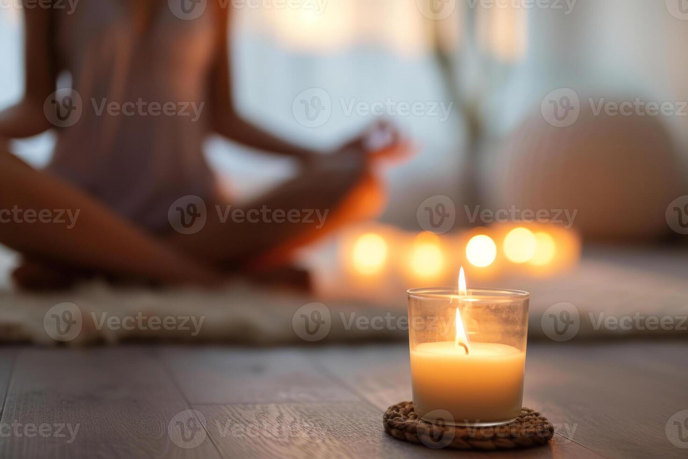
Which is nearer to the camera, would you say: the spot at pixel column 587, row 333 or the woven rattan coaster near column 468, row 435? the woven rattan coaster near column 468, row 435
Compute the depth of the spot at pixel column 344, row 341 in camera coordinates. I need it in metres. 0.984 metres
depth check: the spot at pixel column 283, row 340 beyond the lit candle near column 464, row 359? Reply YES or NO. YES
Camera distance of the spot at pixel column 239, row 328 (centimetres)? 98.3 centimetres
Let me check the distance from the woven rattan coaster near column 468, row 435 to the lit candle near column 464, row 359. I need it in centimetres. 4.6 centimetres
